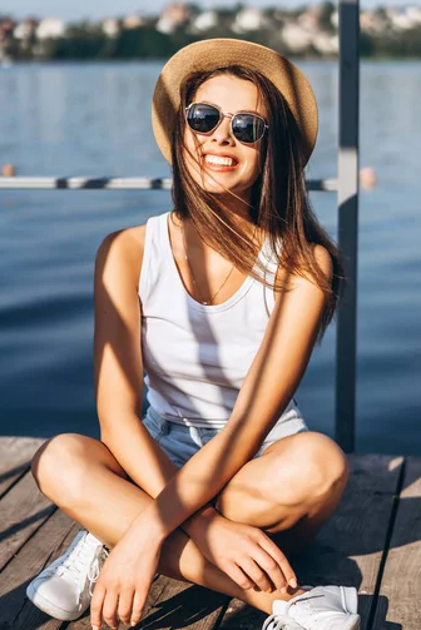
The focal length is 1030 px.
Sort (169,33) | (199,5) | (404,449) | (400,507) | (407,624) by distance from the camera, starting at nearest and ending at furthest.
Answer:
1. (407,624)
2. (400,507)
3. (404,449)
4. (169,33)
5. (199,5)

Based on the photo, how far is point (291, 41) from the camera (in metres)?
15.8

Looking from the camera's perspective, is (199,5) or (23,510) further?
(199,5)

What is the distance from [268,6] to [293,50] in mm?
1220

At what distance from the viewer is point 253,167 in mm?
1939

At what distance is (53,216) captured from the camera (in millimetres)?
11786

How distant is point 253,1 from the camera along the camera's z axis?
57.7 feet

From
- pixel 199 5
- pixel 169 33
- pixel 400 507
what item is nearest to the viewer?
pixel 400 507

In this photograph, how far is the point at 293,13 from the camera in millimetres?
15411

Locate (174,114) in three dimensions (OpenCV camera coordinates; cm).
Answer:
(-7, -40, 207)

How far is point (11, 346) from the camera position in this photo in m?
6.19

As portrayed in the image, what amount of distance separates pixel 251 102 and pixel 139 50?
12464 millimetres

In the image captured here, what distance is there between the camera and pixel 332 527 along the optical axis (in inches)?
84.1

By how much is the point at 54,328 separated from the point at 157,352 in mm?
4622

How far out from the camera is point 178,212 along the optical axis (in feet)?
6.72

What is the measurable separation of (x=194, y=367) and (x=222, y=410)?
4.0 inches

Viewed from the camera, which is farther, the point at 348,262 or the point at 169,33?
the point at 169,33

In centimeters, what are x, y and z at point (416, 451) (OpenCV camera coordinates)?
(93, 62, 462)

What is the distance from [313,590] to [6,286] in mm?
6475

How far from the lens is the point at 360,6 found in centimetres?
234

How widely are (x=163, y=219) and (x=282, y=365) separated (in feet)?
1.34

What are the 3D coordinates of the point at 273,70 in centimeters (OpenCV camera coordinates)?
(12, -47, 196)

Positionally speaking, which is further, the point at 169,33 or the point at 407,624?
the point at 169,33
